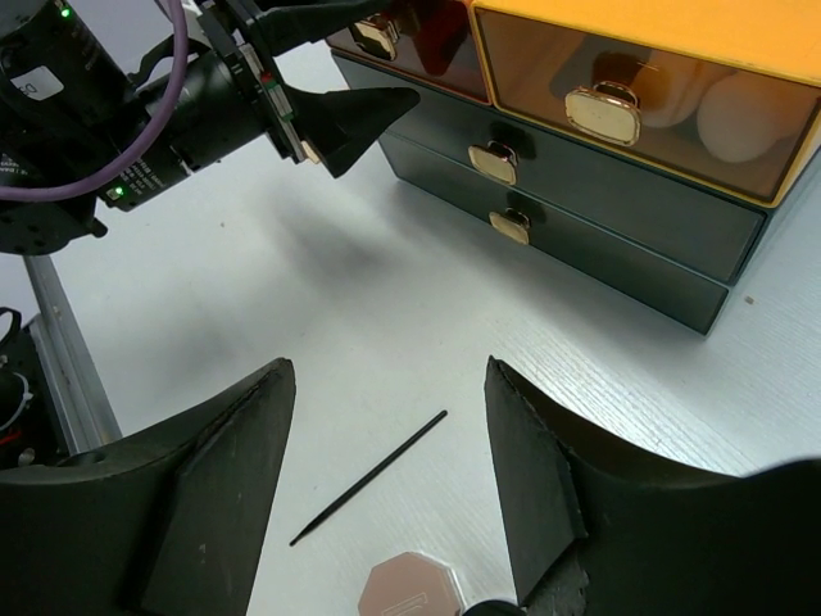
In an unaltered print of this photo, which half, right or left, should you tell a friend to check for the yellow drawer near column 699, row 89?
Right

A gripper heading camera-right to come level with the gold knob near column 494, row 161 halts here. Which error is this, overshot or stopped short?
Stopped short

